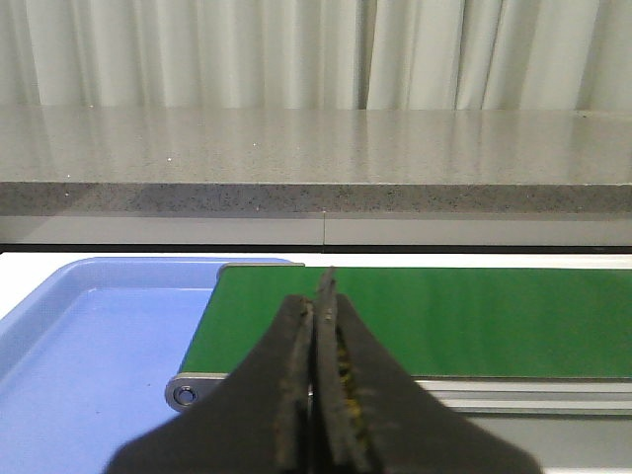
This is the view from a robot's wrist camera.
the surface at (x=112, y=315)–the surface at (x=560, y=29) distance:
1170 millimeters
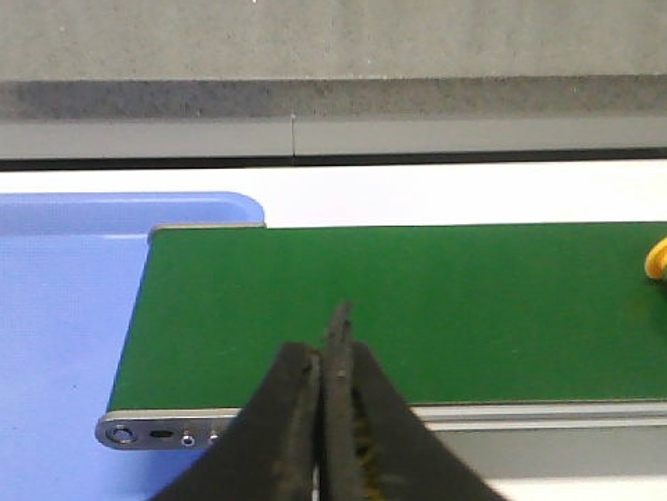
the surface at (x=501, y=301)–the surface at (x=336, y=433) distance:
341 millimeters
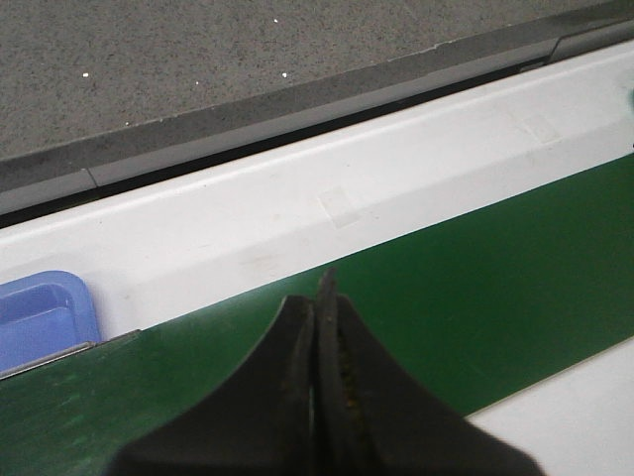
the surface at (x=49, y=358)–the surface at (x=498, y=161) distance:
488 millimeters
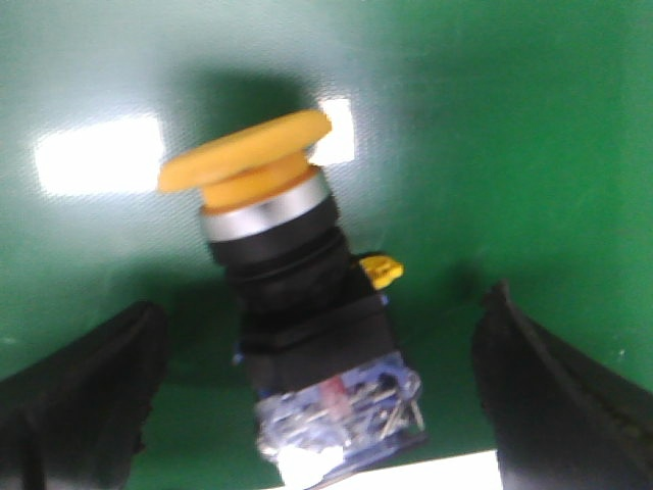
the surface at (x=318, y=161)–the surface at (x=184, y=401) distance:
74 millimeters
